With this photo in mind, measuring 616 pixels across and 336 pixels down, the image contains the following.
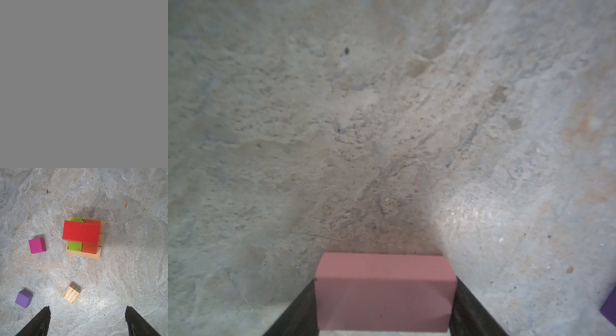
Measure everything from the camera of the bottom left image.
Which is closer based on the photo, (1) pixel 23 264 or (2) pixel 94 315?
(2) pixel 94 315

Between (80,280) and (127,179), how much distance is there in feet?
0.739

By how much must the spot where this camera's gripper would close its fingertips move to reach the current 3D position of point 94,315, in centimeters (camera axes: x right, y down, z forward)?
(2.4, 8.7, 12.7)

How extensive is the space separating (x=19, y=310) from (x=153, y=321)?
1.084 feet

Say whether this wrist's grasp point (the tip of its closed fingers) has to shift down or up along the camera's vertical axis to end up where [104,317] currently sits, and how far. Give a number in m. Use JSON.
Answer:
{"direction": "down", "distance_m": 0.090}

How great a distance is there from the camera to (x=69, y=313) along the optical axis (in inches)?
8.94

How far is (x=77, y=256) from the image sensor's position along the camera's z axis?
22.0 cm

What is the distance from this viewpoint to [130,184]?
199mm

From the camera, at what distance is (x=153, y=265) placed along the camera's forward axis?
0.194 m

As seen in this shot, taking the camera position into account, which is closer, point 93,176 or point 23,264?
point 93,176

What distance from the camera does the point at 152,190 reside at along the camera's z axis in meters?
0.192

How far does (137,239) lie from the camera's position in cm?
19.9

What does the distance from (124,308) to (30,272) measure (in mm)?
242

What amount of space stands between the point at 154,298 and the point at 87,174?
291mm

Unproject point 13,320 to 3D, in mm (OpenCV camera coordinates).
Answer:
(-190, 176, 252)

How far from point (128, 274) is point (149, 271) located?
43 millimetres

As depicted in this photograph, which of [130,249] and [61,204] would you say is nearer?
[130,249]

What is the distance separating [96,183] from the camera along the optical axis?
20.9 cm

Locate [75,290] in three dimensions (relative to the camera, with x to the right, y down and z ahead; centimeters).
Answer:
(-1.8, 8.2, 21.0)

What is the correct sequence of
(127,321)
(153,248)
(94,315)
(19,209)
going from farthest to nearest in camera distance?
(19,209), (94,315), (153,248), (127,321)

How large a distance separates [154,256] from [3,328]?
16.64 inches

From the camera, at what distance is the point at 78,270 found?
22.1cm

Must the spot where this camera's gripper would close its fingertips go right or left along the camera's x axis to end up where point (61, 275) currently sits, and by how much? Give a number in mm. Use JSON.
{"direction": "left", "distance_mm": 57}

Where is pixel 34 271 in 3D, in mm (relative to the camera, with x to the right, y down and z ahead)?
(-122, 47, 238)

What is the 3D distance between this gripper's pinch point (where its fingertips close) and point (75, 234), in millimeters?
106

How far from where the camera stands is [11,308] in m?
0.252

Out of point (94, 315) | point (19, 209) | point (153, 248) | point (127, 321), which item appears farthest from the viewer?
point (19, 209)
